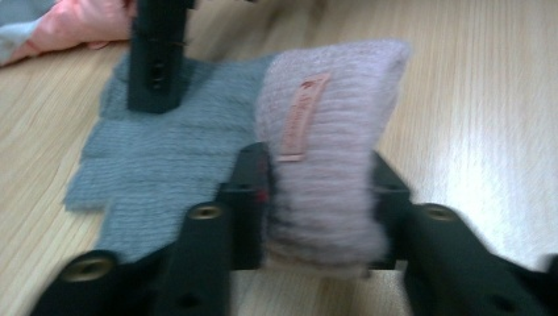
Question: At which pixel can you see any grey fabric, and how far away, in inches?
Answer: 165,163, 5.1in

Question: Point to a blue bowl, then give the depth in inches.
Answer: Not in the image.

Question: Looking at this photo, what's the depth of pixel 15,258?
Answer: 5.6in.

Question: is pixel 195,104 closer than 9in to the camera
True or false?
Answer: True.

